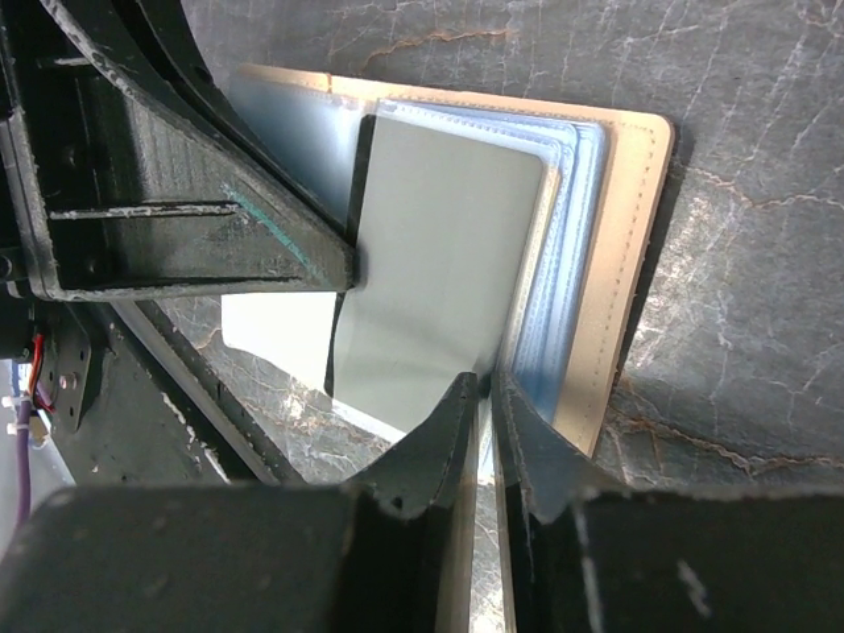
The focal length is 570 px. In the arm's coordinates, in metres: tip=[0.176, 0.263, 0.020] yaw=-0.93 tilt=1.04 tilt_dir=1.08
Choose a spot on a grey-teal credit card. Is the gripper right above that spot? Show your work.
Grey-teal credit card: pixel (449, 251)
Going straight down, the gripper lands at: (513, 380)
Error right in the picture: about -0.011 m
Error up in the picture: about 0.036 m
Picture right, in the arm's axes = (cos(yaw), sin(yaw)) = (cos(-0.93), sin(-0.93)) = (0.598, -0.802)
Picture up, in the arm's axes = (-sin(yaw), cos(yaw)) = (0.802, 0.598)
Move = error right * picture right + error up * picture up = -0.011 * (0.598, -0.802) + 0.036 * (0.802, 0.598) = (0.022, 0.030) m
New position = tip + move = (0.176, 0.263) + (0.022, 0.030) = (0.198, 0.293) m
Distance to move = sqrt(0.022^2 + 0.030^2) = 0.037 m
Lined up (within 0.02 m)? 0.037 >= 0.02, so no
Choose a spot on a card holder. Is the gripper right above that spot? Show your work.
Card holder: pixel (636, 251)
Going straight down, the gripper lands at: (513, 380)
Error right in the picture: about 0.039 m
Error up in the picture: about 0.032 m
Picture right, in the arm's axes = (cos(yaw), sin(yaw)) = (cos(-0.93), sin(-0.93)) = (0.598, -0.802)
Picture up, in the arm's axes = (-sin(yaw), cos(yaw)) = (0.802, 0.598)
Move = error right * picture right + error up * picture up = 0.039 * (0.598, -0.802) + 0.032 * (0.802, 0.598) = (0.049, -0.012) m
New position = tip + move = (0.176, 0.263) + (0.049, -0.012) = (0.225, 0.251) m
Distance to move = sqrt(0.049^2 + (-0.012)^2) = 0.050 m
Lined up (within 0.02 m)? 0.050 >= 0.02, so no
